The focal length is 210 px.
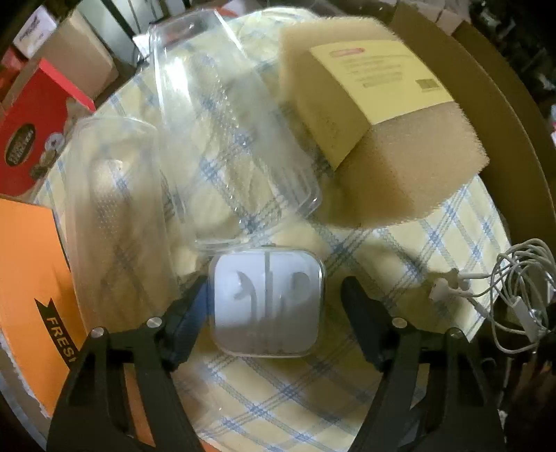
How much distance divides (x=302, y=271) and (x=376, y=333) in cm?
5.3

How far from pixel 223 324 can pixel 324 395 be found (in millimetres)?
110

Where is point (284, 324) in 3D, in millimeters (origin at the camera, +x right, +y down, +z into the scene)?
(5, 53, 110)

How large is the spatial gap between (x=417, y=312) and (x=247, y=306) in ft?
0.434

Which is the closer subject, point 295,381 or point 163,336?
point 163,336

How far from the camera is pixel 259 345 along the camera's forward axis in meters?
0.109

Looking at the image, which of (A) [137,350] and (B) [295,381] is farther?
(B) [295,381]

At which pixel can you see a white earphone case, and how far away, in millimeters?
[268,303], 111 millimeters

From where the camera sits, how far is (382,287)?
13.8 centimetres

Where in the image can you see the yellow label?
(379,80)

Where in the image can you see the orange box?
(28, 264)

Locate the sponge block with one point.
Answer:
(400,163)

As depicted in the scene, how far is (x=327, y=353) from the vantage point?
13.7 centimetres

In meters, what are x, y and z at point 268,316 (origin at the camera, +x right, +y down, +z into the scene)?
(-0.004, 0.048, 0.110)

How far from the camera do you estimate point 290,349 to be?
109 mm

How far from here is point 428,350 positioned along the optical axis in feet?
0.177

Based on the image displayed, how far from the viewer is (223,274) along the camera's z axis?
0.370ft

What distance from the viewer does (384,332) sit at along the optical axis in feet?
0.223

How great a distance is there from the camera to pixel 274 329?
0.361 feet

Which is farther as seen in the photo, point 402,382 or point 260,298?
point 260,298

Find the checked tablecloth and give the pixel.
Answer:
[434,243]
